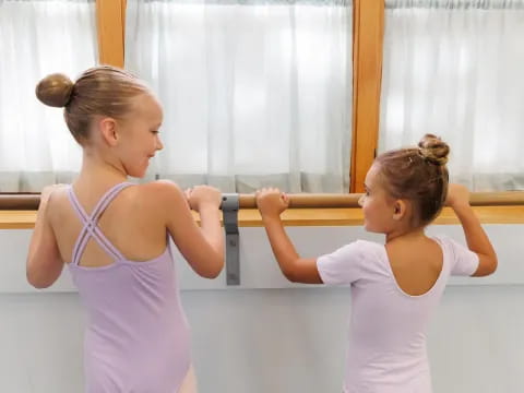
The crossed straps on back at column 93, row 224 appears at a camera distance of 120.4 centimetres.
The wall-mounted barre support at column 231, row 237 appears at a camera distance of 154.3 centimetres.
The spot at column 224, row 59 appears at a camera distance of 175.9 centimetres.
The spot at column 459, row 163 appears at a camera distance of 183.2 centimetres.
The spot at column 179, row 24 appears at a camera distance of 174.1 centimetres.
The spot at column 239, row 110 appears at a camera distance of 178.5 centimetres.
